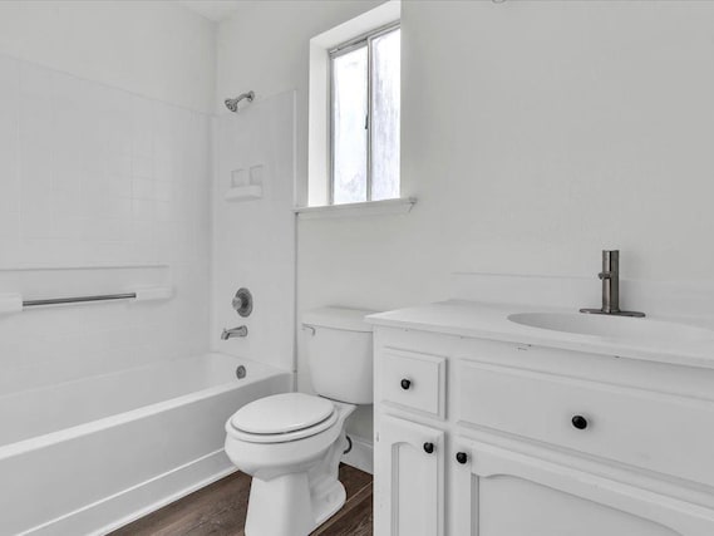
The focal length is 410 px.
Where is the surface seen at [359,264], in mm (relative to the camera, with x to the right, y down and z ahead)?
(12, -17, 1837)

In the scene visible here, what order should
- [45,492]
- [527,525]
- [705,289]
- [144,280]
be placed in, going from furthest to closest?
[144,280], [45,492], [705,289], [527,525]

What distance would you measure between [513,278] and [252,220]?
149 centimetres

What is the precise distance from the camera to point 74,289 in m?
2.00

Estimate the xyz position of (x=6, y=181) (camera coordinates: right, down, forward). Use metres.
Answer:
(-1.51, -0.37, 1.78)

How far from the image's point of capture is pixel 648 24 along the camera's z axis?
1162mm

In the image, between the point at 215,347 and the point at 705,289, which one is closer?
the point at 705,289

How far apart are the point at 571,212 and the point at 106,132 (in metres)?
2.19

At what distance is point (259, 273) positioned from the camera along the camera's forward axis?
7.51 ft

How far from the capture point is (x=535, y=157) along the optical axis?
136 centimetres

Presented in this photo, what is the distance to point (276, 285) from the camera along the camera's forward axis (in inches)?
86.6

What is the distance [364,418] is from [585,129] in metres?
1.43

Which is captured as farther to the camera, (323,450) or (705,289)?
(323,450)

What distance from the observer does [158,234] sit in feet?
7.62

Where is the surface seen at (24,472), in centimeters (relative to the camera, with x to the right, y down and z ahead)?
(-106, 65, 131)

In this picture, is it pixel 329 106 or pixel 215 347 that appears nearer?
pixel 329 106

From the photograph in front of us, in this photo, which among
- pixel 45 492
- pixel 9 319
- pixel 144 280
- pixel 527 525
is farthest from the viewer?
pixel 144 280

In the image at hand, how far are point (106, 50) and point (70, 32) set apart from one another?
155 mm

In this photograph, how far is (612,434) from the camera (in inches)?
31.3

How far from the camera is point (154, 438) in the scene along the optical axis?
5.36 feet

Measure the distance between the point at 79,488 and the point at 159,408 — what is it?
350mm

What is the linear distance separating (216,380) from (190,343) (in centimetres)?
28

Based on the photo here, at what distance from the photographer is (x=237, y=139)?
95.2 inches
